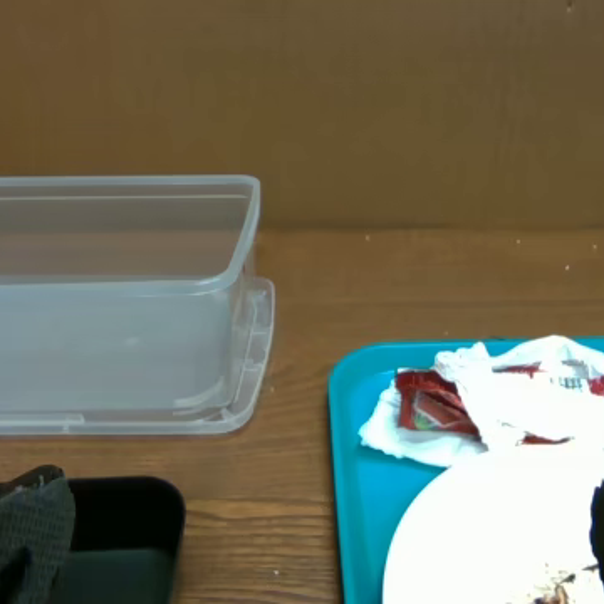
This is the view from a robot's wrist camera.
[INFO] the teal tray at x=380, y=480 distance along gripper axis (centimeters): 16
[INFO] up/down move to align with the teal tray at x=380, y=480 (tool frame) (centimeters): 15 down
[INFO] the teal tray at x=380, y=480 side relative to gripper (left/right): right
